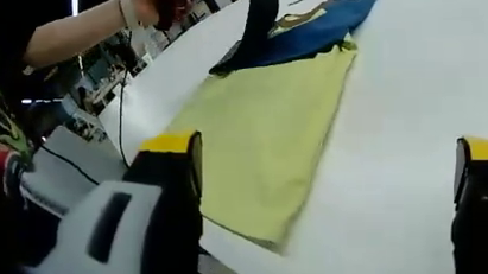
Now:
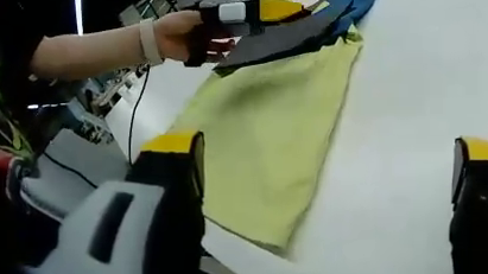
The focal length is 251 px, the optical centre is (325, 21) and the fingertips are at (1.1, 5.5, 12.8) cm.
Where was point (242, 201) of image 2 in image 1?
[239, 199]
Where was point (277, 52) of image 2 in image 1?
[273, 57]
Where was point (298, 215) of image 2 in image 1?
[293, 213]
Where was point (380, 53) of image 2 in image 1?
[375, 61]
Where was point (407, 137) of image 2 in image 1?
[399, 141]
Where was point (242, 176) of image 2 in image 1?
[239, 175]
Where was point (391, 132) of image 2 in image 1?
[383, 136]
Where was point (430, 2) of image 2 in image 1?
[424, 14]
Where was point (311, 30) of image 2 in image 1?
[307, 37]
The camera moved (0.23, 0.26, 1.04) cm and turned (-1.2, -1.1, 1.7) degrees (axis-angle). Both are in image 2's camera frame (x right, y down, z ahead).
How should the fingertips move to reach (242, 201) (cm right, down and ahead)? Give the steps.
Match in image 1: (239, 199)
Lens distortion: too large to triangulate
Depth by eye: about 16.3 cm
Right of the camera: about -6.9 cm
Down from the camera: about 15.1 cm
From the fingertips = (right, down, depth) - fingertips = (-6.9, 15.1, 16.3) - (1.1, 5.5, 12.8) = (-8.0, 9.6, 3.5) cm
Between the fingers? no
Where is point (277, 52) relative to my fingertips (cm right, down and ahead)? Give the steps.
Match in image 1: (273, 57)
Lens distortion: small
Without the rotation = (273, 57) rotated by (1.2, 1.1, -1.7) degrees = (279, 53)
Disparity in x = 279 - 277 = 2 px, too small to triangulate
Depth by eye: about 37.6 cm
Right of the camera: about -7.3 cm
Down from the camera: about 4.8 cm
From the fingertips = (right, down, depth) - fingertips = (-7.3, 4.8, 37.6) - (1.1, 5.5, 12.8) = (-8.4, -0.7, 24.8) cm
Between the fingers? no
